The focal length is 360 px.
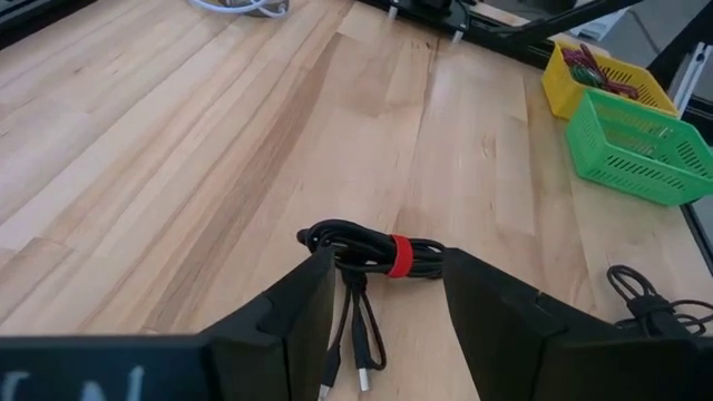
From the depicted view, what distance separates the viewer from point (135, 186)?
10.71 inches

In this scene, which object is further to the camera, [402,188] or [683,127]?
[683,127]

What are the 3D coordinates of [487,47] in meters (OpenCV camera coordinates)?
(0.203, -0.248, 0.569)

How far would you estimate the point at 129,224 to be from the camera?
9.96 inches

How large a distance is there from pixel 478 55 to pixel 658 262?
363mm

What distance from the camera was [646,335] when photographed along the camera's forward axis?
28.3 cm

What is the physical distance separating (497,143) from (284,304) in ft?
1.32

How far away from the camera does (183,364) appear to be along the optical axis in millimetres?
35

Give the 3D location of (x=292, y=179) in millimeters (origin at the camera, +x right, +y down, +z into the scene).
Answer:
(-58, -21, 313)

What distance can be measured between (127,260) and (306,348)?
22.1cm

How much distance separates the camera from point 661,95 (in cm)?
47.7

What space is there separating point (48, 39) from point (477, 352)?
1.510 feet

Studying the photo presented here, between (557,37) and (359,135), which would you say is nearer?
(359,135)

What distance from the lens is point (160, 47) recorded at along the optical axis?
0.38 m

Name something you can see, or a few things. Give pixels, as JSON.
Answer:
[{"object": "red band", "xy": [402, 256]}]

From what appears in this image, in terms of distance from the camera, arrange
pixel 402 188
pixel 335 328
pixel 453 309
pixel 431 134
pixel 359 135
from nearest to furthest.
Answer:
1. pixel 453 309
2. pixel 335 328
3. pixel 402 188
4. pixel 359 135
5. pixel 431 134

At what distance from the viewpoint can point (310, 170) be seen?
1.066 ft

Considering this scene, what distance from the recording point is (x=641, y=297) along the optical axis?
0.30 metres
